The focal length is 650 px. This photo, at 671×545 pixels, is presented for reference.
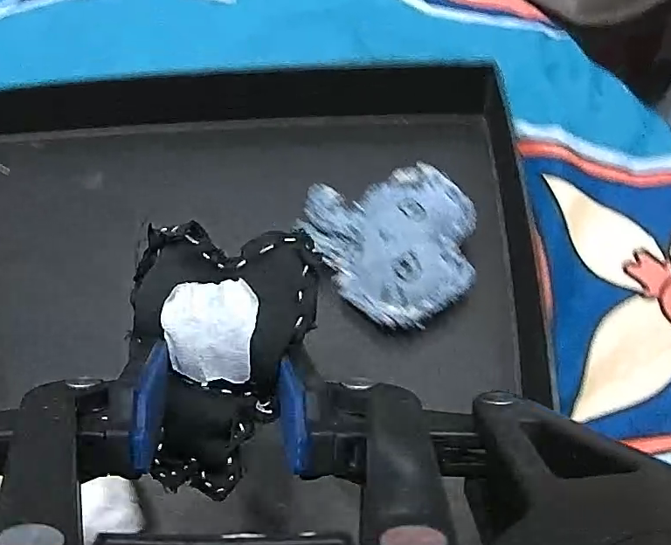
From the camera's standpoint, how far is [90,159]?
28.5 centimetres

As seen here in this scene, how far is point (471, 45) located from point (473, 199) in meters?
0.100

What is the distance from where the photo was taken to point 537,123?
28.0 centimetres

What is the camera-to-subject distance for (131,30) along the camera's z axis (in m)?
0.350

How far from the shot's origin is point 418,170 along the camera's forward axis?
9.78 inches

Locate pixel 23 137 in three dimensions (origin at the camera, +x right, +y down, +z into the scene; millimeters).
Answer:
(-155, -66, 294)

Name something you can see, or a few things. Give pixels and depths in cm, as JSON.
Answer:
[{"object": "black tray", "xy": [512, 189], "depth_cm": 24.1}]

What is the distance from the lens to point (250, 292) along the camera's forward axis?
0.425 ft

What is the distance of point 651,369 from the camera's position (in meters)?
0.225

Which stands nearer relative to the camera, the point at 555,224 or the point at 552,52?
the point at 555,224

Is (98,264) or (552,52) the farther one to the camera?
(552,52)

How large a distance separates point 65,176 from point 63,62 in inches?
4.02

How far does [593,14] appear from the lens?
0.371m

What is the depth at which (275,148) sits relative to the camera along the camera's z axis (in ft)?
0.924

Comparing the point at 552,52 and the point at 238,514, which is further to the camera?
the point at 552,52

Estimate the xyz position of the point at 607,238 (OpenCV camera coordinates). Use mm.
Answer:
(112, -11, 251)

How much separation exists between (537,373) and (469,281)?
0.142ft

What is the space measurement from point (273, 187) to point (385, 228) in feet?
0.197
